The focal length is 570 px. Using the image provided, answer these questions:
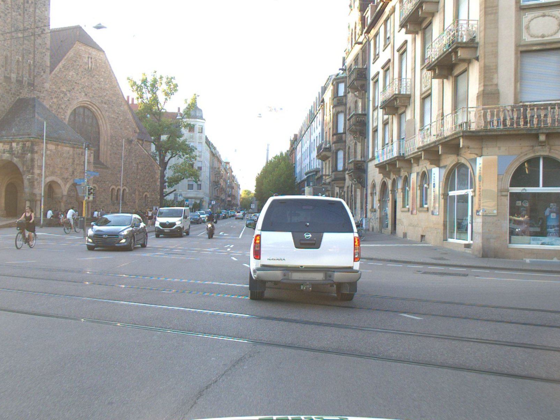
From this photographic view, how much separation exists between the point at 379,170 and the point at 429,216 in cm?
889

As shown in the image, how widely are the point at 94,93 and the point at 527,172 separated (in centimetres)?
5103

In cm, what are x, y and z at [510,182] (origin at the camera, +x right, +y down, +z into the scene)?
(896, -102, 2204)

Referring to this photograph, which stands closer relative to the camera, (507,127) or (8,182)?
(507,127)

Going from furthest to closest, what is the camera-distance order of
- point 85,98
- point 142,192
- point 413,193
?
point 142,192 > point 85,98 > point 413,193

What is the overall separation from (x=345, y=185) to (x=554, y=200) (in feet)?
114

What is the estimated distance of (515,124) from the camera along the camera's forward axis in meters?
21.4

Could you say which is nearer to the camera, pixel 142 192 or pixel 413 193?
pixel 413 193

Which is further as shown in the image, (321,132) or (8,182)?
(321,132)

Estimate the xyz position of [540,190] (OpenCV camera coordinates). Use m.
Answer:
(9.95, -0.70, 21.68)

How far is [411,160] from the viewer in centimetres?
3202

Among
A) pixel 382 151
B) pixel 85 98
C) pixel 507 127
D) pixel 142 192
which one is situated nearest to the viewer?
pixel 507 127

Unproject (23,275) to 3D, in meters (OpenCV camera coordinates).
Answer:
(-6.01, 1.47, 13.19)

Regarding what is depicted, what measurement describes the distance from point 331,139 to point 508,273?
4702 centimetres

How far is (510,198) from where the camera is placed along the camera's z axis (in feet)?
72.3

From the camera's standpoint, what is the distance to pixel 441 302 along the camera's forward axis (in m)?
10.3

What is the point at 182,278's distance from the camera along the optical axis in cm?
1338

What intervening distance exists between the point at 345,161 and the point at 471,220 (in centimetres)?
3281

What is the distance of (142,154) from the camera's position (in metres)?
71.9

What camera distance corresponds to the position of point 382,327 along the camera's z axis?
784 cm

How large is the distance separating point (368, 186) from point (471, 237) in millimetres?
21297

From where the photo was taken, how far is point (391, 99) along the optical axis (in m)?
33.8

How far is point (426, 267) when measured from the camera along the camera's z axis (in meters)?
19.5
